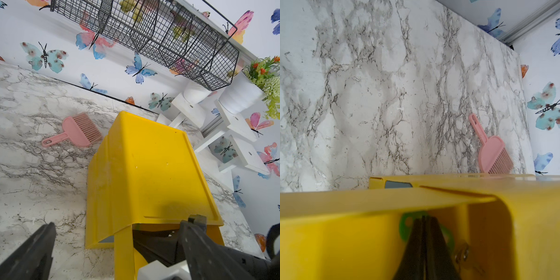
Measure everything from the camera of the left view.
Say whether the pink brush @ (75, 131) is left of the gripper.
Yep.
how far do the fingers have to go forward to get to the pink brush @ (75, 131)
405 millimeters.
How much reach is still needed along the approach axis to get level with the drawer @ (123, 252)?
60 millimeters.
